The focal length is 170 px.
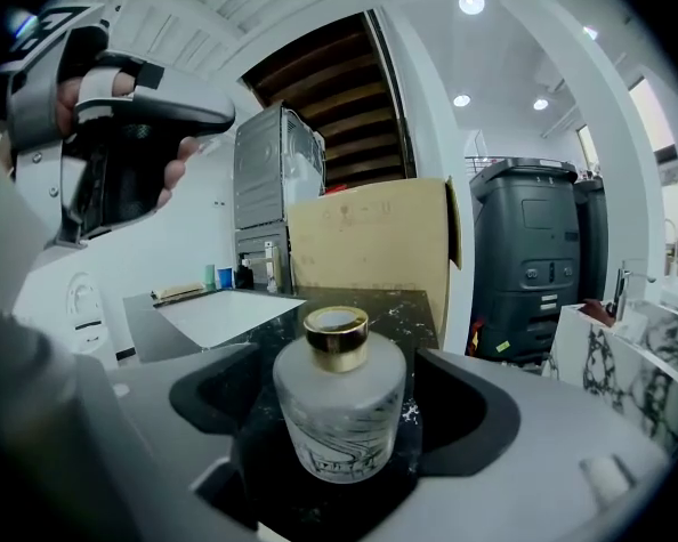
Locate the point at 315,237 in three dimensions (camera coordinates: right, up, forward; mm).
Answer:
(-77, 109, 558)

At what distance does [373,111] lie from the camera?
130.8 cm

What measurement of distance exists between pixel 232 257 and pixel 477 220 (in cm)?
297.2

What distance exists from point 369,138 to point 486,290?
5.981ft

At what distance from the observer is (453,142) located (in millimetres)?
492

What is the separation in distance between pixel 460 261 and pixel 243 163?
1333mm

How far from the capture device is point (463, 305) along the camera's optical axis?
1.831 ft

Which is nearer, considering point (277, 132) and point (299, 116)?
point (277, 132)

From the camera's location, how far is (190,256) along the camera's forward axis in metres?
1.893

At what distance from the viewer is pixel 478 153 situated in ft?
12.637

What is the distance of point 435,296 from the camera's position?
46.2 centimetres

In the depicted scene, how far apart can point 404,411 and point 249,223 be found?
1175mm

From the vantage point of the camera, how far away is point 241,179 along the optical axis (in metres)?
0.995

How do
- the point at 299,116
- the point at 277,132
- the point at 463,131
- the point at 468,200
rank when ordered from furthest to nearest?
the point at 463,131 > the point at 299,116 > the point at 277,132 > the point at 468,200

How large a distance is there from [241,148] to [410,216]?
4.107ft

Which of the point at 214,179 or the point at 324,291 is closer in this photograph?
the point at 324,291

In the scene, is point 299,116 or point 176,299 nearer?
point 176,299

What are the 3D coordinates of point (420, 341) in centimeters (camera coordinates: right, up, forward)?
(11.0, -9.5, 21.2)

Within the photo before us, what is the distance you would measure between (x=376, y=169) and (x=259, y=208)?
5.068ft

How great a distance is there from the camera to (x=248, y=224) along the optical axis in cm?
101.9

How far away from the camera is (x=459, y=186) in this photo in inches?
20.30

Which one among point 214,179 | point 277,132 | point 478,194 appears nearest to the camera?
point 478,194

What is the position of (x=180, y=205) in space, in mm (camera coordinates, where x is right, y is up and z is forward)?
(-2070, 843, 1699)
